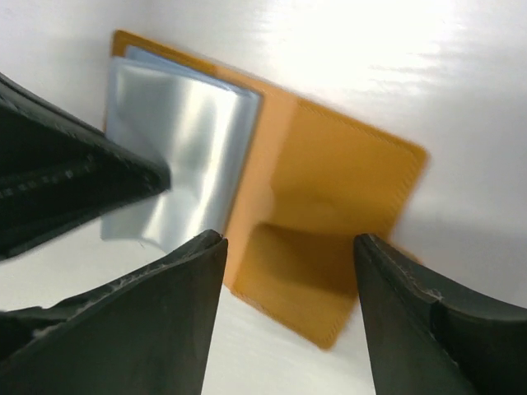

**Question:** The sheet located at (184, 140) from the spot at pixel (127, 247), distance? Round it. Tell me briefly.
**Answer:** 4 in

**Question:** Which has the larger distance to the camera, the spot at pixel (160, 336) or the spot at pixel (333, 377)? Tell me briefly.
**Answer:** I'd go with the spot at pixel (333, 377).

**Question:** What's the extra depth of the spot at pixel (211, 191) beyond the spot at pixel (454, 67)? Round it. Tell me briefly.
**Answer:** Estimated 2 in.

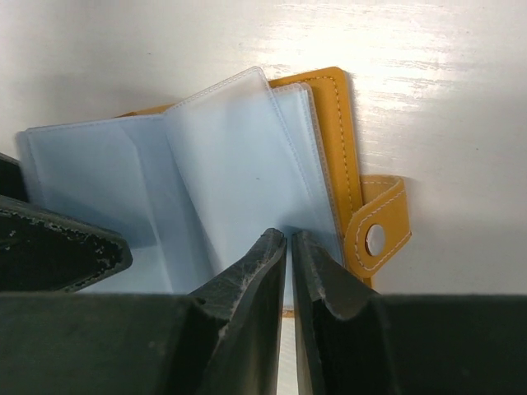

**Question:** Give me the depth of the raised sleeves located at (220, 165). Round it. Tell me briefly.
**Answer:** 6 in from the camera.

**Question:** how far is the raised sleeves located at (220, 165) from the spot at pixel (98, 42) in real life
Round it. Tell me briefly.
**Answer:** About 4 in apart.

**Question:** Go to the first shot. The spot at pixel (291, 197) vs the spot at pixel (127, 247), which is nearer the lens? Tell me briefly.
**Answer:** The spot at pixel (291, 197).

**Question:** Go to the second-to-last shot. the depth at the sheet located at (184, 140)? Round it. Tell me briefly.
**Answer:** The depth is 7 in.

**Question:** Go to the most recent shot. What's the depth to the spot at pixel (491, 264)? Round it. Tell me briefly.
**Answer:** It's 5 in away.

